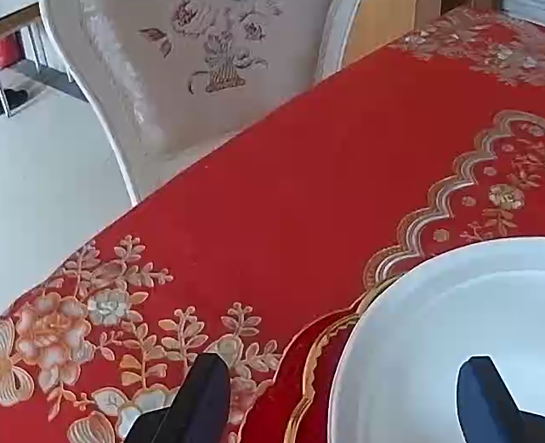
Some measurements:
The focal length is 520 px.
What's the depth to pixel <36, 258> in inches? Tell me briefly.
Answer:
57.4 inches from the camera.
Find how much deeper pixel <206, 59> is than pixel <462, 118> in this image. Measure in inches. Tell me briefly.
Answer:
Close to 12.1 inches.
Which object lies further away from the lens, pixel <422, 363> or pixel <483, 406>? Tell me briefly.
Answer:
Looks like pixel <422, 363>.
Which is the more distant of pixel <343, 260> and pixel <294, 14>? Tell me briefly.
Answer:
Pixel <294, 14>, by depth.
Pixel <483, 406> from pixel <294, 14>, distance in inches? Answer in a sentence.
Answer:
They're about 29.9 inches apart.
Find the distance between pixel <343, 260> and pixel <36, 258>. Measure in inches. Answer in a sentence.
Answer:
The distance is about 53.8 inches.
